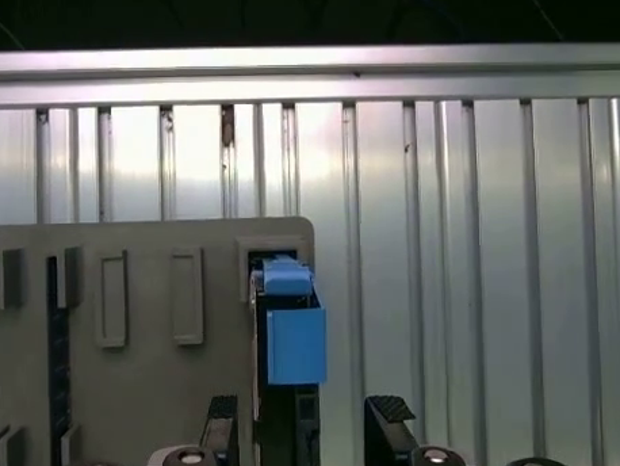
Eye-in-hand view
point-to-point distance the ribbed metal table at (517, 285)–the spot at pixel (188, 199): 22.5 centimeters
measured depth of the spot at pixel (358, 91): 35.4 centimeters
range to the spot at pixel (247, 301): 32.7 centimeters
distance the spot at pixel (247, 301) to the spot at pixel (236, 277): 1.9 centimeters
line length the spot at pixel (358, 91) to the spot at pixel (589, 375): 24.5 centimeters
